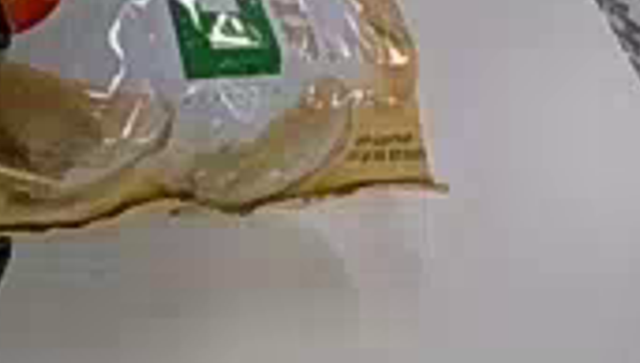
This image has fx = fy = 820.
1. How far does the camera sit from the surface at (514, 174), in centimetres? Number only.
37.8
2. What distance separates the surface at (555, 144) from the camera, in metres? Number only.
0.412
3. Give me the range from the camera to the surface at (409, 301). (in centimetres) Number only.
29.7
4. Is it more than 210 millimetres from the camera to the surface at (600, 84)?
Yep.
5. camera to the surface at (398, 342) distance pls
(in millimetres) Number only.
284
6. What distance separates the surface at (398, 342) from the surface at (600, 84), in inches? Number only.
10.3
